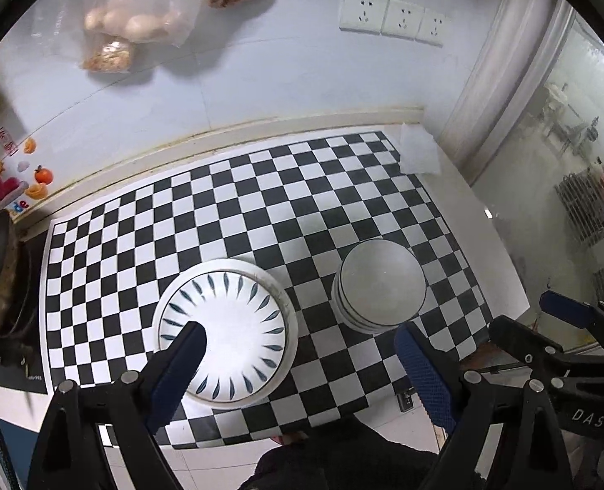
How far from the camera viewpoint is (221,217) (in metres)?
0.415

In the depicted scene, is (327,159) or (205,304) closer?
(205,304)

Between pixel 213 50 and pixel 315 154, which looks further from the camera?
pixel 315 154

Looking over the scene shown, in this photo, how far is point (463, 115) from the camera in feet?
1.487

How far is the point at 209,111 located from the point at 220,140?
0.071 meters

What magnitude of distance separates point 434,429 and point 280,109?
1394mm

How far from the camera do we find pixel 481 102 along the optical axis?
1.264ft

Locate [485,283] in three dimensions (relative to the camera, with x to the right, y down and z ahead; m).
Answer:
(0.342, 0.071, 0.380)

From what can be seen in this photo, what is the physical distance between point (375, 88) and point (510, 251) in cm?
52.7

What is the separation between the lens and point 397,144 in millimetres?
520

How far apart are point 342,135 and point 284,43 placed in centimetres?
24.5

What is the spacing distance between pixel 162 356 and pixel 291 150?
0.475m

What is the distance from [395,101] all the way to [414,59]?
12.4 cm

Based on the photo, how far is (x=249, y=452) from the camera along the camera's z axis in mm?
782

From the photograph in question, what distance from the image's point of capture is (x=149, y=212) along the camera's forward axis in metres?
0.414

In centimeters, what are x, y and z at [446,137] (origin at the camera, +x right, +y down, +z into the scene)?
(37.2, -27.8, 53.7)

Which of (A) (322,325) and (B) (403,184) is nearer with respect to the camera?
(A) (322,325)

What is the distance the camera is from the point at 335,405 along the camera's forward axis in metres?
0.292

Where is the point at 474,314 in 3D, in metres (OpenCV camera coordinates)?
(0.298, 0.119, 0.353)

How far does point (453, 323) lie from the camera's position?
0.346 meters

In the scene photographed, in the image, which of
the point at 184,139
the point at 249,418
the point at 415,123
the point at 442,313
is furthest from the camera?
the point at 415,123

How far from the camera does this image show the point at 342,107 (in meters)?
0.502

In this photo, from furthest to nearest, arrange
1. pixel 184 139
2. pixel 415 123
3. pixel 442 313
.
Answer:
pixel 415 123 > pixel 184 139 > pixel 442 313
